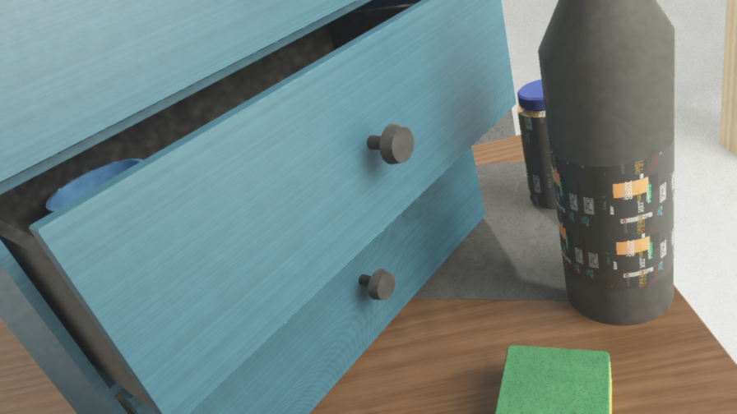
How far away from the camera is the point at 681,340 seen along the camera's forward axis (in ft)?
1.441

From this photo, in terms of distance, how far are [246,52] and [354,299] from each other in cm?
23.2

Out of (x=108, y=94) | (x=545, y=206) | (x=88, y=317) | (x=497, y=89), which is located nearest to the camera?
(x=88, y=317)

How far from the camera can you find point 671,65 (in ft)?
1.208

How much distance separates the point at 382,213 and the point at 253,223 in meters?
0.117

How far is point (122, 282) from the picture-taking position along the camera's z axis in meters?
0.265

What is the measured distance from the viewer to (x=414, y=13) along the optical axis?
0.402 meters

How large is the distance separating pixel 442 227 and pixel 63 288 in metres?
0.381

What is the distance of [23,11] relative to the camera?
271 mm

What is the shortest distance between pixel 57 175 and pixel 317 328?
238 mm

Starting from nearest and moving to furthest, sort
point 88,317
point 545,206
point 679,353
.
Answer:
point 88,317 < point 679,353 < point 545,206

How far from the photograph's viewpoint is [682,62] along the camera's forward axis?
247.8cm

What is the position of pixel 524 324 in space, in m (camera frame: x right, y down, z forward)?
(0.140, 0.105, 0.499)

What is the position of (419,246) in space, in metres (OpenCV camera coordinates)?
(0.050, 0.039, 0.554)

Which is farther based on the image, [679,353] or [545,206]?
[545,206]

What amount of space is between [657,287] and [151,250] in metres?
0.385

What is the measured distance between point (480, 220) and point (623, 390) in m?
0.275

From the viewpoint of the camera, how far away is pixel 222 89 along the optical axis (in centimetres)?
53.4

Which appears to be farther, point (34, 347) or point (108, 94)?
point (34, 347)

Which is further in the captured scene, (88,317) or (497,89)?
(497,89)

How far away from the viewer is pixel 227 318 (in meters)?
0.314

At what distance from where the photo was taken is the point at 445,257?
23.38 inches

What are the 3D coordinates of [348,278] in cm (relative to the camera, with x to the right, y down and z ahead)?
(-1.7, 6.2, 48.0)
